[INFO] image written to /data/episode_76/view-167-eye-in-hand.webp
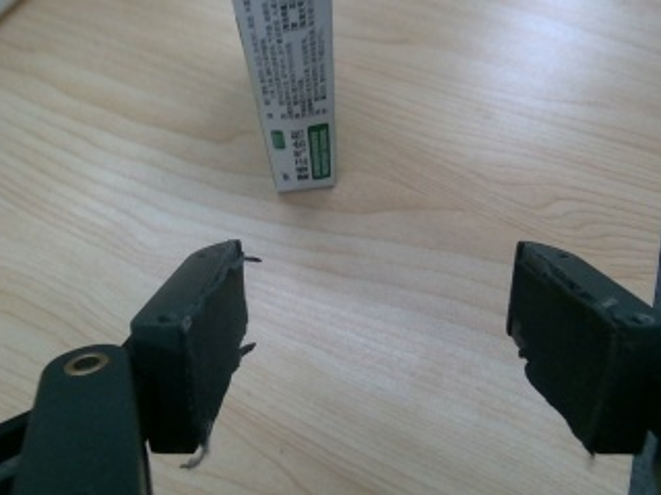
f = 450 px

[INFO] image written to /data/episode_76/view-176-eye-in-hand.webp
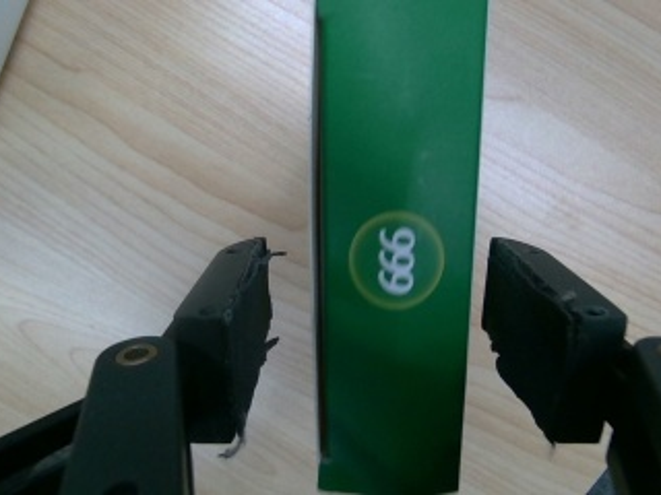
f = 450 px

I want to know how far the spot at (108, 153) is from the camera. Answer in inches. roughly 8.6in
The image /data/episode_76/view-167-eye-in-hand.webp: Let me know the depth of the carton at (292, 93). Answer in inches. roughly 6.1in
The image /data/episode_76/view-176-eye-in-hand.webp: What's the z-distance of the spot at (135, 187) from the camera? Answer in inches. roughly 8.7in
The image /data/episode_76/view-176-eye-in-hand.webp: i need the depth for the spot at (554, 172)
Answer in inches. roughly 8.4in
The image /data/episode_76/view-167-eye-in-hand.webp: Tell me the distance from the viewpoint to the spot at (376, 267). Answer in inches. roughly 7.6in
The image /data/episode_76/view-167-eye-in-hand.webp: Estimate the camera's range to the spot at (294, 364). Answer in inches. roughly 6.8in
